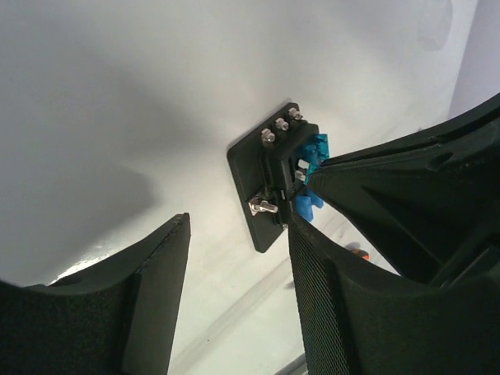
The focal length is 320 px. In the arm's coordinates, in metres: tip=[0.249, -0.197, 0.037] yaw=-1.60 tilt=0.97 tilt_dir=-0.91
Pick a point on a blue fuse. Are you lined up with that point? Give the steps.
Blue fuse: at (303, 203)
Where the gripper would land if lowered straight down: (189, 202)
Gap right in the picture ≈ 0.067 m
Gap up in the picture ≈ -0.014 m
Picture right, in the arm's axes = (cos(yaw), sin(yaw)) = (cos(-1.60), sin(-1.60)) = (-0.029, -1.000)
Picture up, in the arm's axes = (-sin(yaw), cos(yaw)) = (1.000, -0.029)
Move = gap right × picture right + gap up × picture up = 0.067 × (-0.029, -1.000) + (-0.014) × (1.000, -0.029) = (-0.016, -0.067) m
Goal = tip + move = (0.249, -0.197) + (-0.016, -0.067) = (0.233, -0.264) m
Length of the move = √((-0.016)² + (-0.067)²) = 0.069 m
Lined up (within 0.02 m)? 0.069 ≥ 0.02, so no
